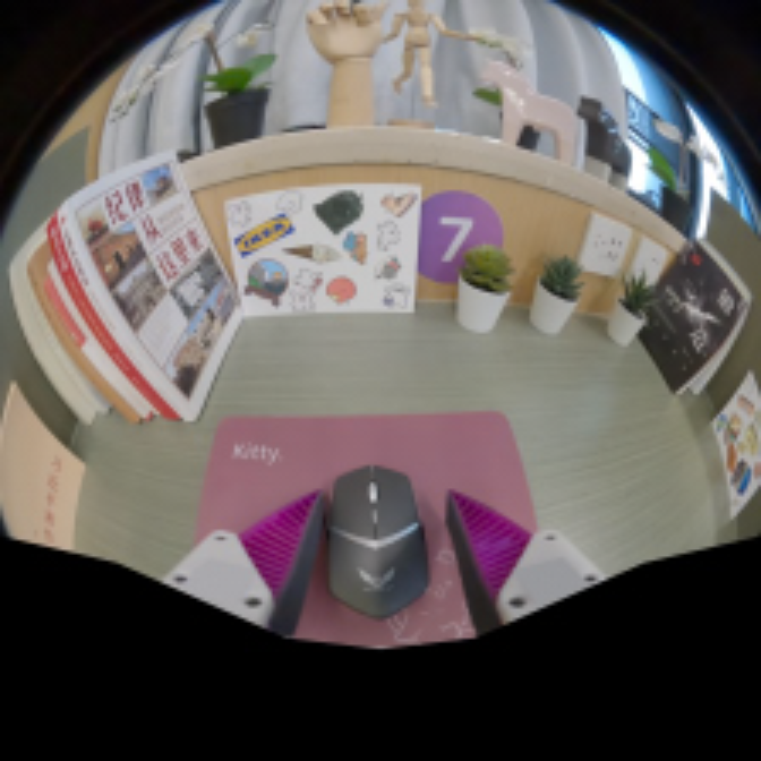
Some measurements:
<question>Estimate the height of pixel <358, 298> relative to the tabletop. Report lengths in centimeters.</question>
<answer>1.9</answer>
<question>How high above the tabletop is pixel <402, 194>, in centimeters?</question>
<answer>13.8</answer>
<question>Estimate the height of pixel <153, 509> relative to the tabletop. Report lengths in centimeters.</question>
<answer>0.0</answer>
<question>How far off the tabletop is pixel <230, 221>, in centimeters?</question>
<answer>12.5</answer>
